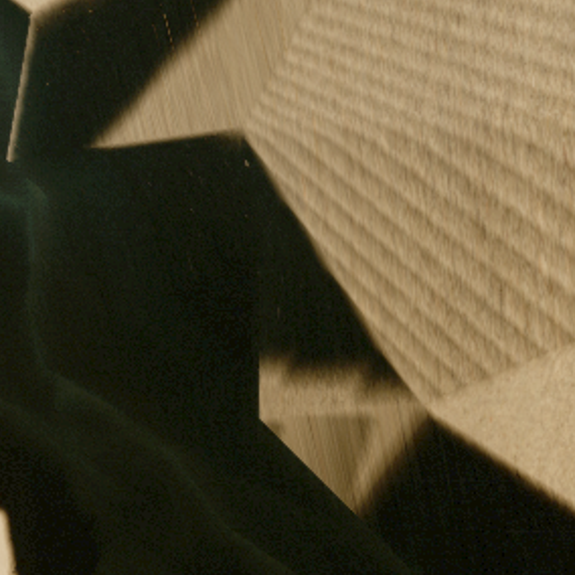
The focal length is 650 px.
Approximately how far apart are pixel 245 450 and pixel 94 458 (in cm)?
458

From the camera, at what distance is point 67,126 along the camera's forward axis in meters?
2.14

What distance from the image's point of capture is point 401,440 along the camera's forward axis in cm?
150

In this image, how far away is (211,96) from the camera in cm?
171

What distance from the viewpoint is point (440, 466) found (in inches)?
56.2

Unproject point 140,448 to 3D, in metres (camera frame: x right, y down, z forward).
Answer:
(-1.32, 1.43, 5.65)

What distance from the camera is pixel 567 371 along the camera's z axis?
3.73 feet

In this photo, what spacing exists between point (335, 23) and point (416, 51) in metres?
0.23

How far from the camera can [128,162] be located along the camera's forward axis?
210 centimetres

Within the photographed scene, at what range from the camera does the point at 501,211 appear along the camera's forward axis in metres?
1.19

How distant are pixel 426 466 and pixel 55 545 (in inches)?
397

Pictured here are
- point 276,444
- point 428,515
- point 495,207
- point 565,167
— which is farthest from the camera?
point 276,444

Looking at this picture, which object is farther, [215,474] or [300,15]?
[215,474]

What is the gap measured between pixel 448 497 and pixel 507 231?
1.97 feet

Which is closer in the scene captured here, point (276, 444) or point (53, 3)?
point (53, 3)

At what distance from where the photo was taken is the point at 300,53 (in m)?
1.49

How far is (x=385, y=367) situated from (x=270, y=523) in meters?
2.06

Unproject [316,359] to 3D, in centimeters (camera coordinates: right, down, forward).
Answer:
(7, 19, 172)

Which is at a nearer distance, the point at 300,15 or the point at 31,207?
the point at 300,15

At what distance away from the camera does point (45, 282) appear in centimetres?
306

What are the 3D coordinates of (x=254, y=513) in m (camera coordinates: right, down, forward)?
(-0.19, 1.16, 3.33)

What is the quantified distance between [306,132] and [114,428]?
423 cm

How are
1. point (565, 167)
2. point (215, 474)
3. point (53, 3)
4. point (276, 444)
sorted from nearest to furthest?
point (565, 167)
point (53, 3)
point (276, 444)
point (215, 474)
